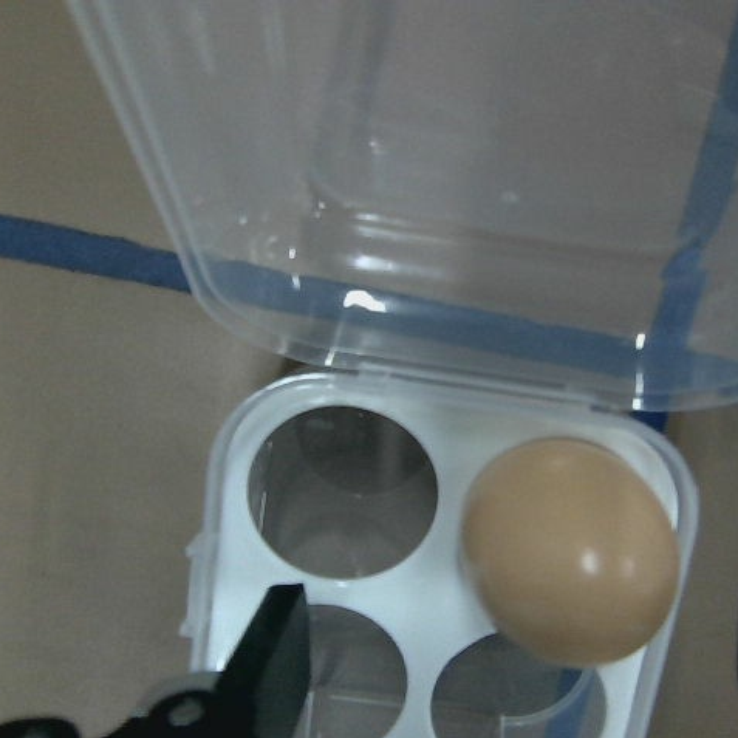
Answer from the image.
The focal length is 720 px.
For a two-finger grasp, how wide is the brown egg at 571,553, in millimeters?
That'd be about 39 millimeters.
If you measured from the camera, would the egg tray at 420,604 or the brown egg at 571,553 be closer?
The brown egg is the nearer one.
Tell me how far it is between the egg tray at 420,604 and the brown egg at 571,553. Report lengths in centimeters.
Estimated: 4.8 centimeters.
